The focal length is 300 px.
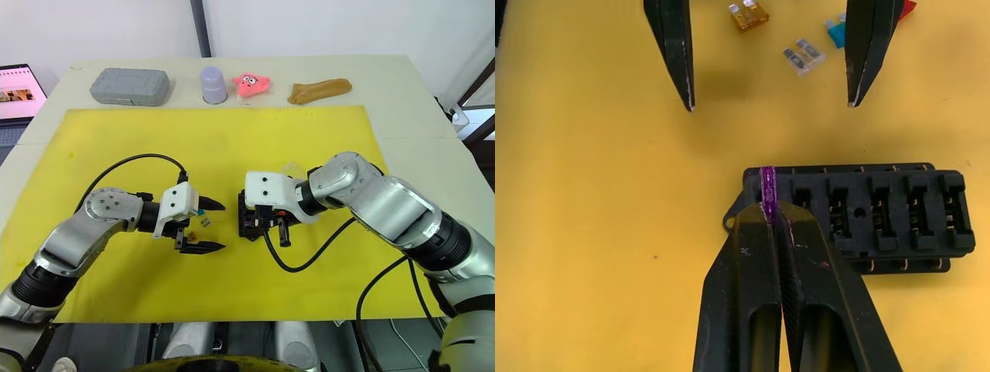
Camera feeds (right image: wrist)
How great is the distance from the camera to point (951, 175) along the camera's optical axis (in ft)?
0.39

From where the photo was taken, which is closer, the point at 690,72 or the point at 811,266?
the point at 811,266

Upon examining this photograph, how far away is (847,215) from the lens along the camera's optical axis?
0.12 metres

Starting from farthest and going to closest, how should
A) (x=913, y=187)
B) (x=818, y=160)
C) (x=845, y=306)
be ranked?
(x=818, y=160) > (x=913, y=187) > (x=845, y=306)

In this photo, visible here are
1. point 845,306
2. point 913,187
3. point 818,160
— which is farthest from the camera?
point 818,160

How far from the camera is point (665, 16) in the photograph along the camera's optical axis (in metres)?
0.11

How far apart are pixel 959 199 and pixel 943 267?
32 millimetres

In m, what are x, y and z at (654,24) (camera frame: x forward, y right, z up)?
(0.112, -0.033, 0.060)

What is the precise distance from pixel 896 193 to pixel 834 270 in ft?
0.23

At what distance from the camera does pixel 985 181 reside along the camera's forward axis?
0.15m

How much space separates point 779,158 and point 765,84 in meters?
0.04

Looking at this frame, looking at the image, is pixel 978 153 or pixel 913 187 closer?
pixel 913 187

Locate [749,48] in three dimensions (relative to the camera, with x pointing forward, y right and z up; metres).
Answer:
(0.168, 0.004, 0.077)

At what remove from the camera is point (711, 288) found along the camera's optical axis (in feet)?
0.21

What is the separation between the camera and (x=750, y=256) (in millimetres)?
66

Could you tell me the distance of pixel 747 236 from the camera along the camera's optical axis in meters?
0.07

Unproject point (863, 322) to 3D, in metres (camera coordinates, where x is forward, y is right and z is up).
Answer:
(0.057, 0.023, -0.026)

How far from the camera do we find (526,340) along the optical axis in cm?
13.1

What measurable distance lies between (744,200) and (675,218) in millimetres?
39

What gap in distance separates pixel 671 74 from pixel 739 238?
7.9 cm

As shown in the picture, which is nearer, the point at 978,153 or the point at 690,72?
the point at 690,72

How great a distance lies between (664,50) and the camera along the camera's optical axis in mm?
115

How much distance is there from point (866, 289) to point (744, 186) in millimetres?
68
